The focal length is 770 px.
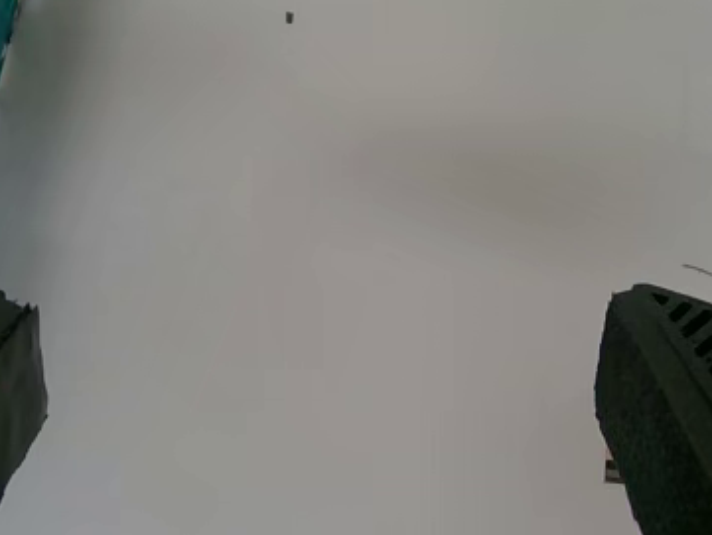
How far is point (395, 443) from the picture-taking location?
1.182 feet

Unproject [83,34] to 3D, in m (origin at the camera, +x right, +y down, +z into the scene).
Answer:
(-0.132, -0.113, 0.372)

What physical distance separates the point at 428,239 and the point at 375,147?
0.054 m

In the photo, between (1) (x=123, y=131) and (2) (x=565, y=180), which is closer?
(1) (x=123, y=131)

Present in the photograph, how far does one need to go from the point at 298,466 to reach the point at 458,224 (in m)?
0.141

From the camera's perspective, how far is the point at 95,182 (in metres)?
0.359

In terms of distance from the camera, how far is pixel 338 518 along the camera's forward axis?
0.349 m

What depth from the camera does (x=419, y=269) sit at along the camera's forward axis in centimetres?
38.0

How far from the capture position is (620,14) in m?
0.433

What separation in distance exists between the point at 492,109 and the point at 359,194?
0.289 ft

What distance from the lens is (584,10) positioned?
0.429m

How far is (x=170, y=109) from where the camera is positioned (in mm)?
372

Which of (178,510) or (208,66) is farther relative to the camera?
(208,66)

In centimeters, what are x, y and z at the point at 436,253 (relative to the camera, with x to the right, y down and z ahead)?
(4.0, -0.7, 38.3)

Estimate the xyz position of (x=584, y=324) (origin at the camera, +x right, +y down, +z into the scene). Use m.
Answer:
(0.117, 0.029, 0.391)

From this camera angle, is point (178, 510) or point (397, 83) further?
point (397, 83)

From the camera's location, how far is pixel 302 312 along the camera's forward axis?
1.196 feet

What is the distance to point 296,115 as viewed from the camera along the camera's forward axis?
0.383 m

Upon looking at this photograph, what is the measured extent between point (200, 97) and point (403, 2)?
0.399 feet

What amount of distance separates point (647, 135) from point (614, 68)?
4.2 cm

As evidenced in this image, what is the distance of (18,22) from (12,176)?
79 millimetres
